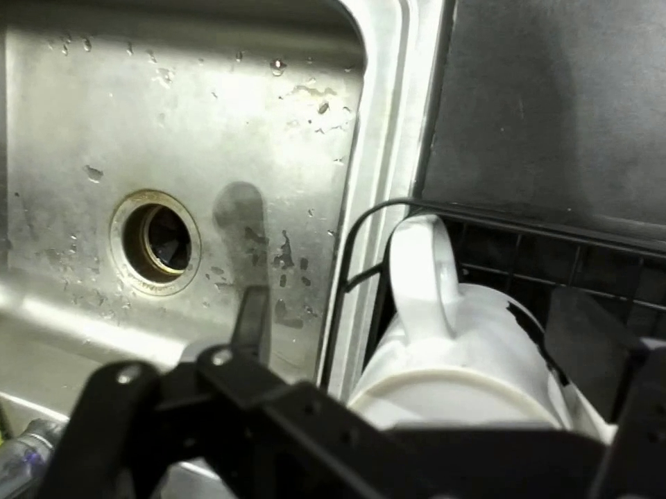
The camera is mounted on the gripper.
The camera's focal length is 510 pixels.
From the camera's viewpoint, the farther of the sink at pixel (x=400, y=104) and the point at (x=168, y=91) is the point at (x=168, y=91).
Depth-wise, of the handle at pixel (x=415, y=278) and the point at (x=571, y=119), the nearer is the handle at pixel (x=415, y=278).
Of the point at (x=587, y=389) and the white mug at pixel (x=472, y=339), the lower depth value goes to the point at (x=587, y=389).
